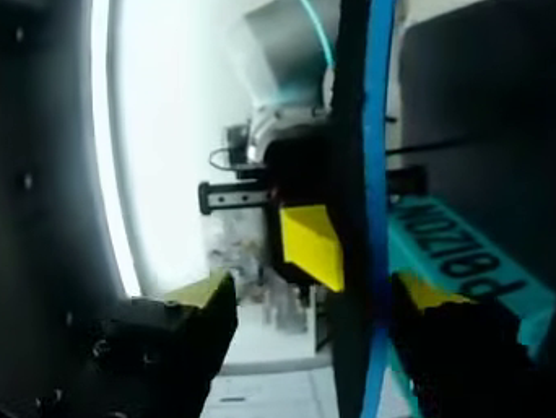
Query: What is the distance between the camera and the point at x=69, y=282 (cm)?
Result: 310.7 cm
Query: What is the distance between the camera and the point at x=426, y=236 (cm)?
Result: 54.5 cm
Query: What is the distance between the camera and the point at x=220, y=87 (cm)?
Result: 284.6 cm
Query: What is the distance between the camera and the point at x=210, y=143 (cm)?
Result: 302.3 cm
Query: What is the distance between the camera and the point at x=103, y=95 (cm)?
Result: 258.6 cm
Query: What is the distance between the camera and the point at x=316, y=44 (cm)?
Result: 31.0 cm
